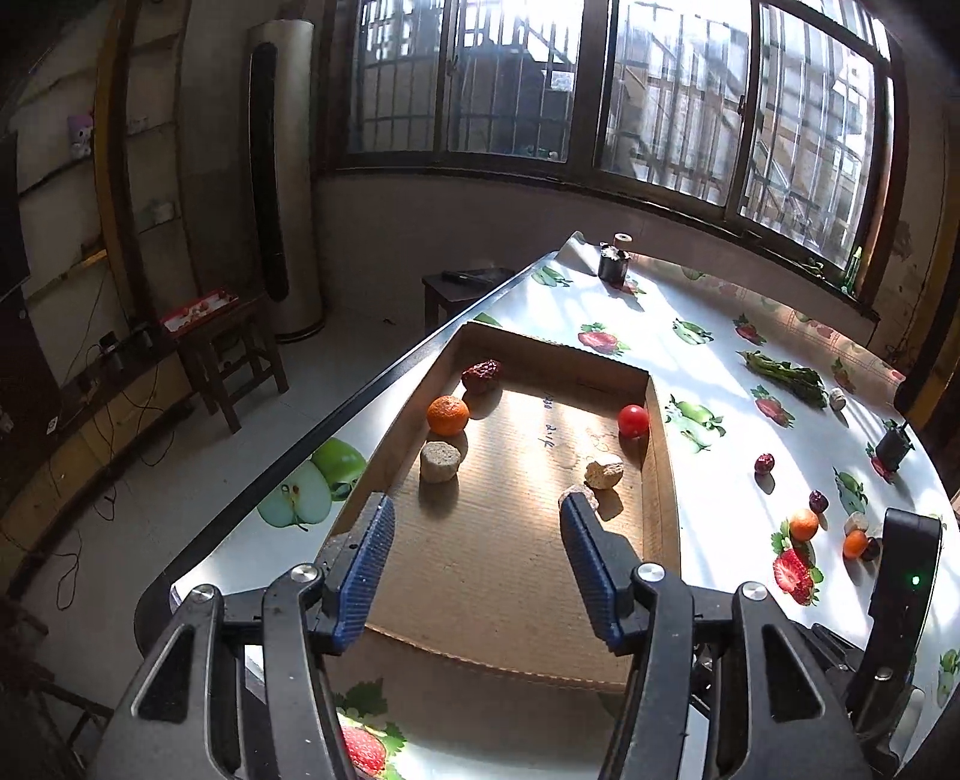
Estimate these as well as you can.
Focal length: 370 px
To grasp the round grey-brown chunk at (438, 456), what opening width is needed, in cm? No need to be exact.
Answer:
3 cm.
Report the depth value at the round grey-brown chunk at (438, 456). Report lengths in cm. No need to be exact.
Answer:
26 cm.
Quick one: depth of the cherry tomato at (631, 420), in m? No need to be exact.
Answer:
0.31 m.
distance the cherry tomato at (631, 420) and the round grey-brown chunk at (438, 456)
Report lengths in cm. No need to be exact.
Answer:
18 cm.
